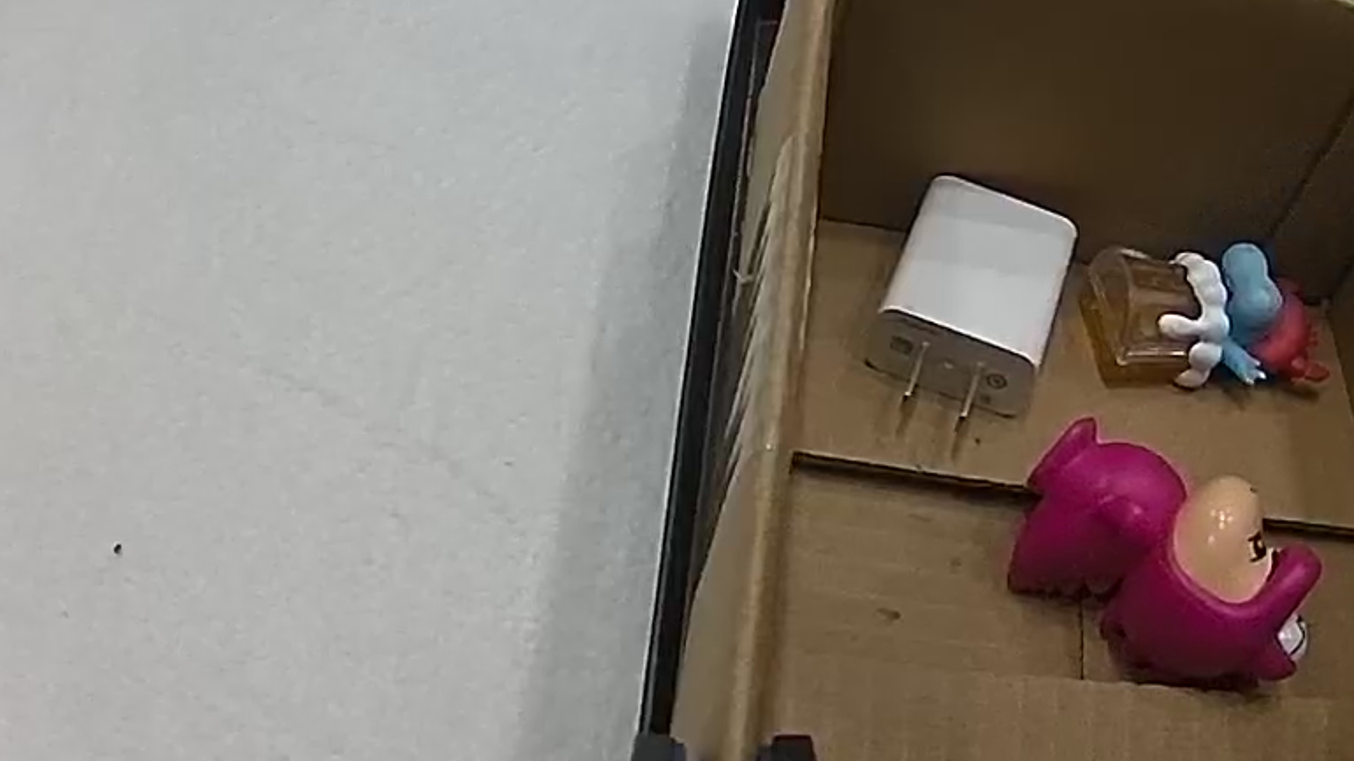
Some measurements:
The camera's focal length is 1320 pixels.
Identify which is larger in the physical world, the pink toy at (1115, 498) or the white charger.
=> the white charger
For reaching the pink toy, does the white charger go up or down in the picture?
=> down
